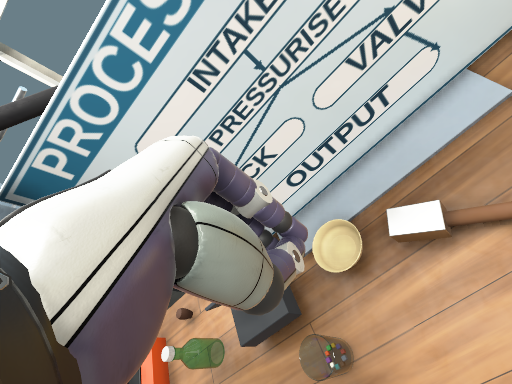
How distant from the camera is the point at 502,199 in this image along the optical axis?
471 mm

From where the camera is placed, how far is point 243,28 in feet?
1.29

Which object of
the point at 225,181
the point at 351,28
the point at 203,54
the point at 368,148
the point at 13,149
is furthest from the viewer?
the point at 13,149

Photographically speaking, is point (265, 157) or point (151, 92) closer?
point (151, 92)

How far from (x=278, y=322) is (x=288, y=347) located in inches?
3.29

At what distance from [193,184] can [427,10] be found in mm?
552

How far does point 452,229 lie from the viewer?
0.50 meters

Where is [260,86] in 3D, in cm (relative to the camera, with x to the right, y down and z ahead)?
(0.7, -17.1, 46.1)

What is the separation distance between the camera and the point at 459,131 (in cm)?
54.2

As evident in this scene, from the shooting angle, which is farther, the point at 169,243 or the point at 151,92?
the point at 151,92

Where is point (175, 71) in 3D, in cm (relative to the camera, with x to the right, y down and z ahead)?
(-11.5, -17.2, 40.5)

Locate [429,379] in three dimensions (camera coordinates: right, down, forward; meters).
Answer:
(0.276, 0.299, 0.452)

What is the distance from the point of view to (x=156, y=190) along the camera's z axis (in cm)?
8.2

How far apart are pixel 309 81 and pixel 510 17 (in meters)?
0.40

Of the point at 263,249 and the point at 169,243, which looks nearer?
the point at 169,243

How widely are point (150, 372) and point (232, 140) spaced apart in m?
0.76

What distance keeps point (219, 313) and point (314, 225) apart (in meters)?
0.39

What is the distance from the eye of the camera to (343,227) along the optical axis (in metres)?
0.63

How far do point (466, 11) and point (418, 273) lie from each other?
461 mm

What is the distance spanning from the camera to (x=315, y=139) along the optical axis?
1.891 ft

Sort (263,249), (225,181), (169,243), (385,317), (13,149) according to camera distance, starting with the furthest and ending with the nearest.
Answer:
(13,149), (385,317), (225,181), (263,249), (169,243)

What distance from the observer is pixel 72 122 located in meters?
0.41

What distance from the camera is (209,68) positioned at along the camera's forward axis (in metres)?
0.42
